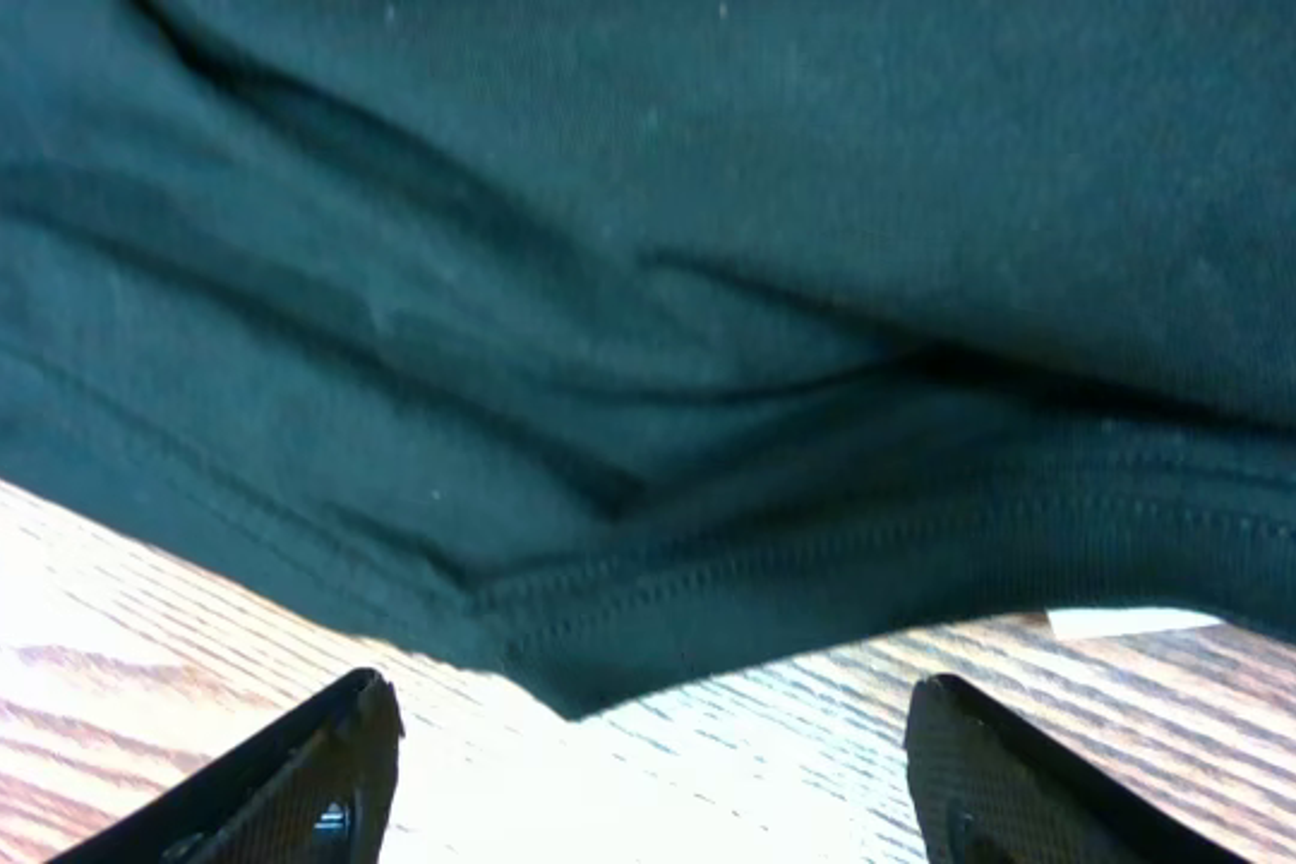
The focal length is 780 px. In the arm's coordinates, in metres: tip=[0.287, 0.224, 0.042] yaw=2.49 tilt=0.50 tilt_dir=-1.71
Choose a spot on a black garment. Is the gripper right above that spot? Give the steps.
Black garment: pixel (666, 339)
Going straight down, the gripper lands at: (715, 629)
Error right in the picture ≈ -0.006 m
Error up in the picture ≈ 0.049 m
Picture right, in the arm's axes = (cos(yaw), sin(yaw)) = (cos(2.49), sin(2.49)) = (-0.795, 0.606)
Picture up, in the arm's axes = (-sin(yaw), cos(yaw)) = (-0.606, -0.795)
Move = error right · picture right + error up · picture up = -0.006 · (-0.795, 0.606) + 0.049 · (-0.606, -0.795) = (-0.025, -0.043) m
New position = tip + move = (0.287, 0.224) + (-0.025, -0.043) = (0.262, 0.181) m
Distance to move = √((-0.025)² + (-0.043)²) = 0.050 m
Lined up (within 0.02 m)? 0.050 ≥ 0.02, so no
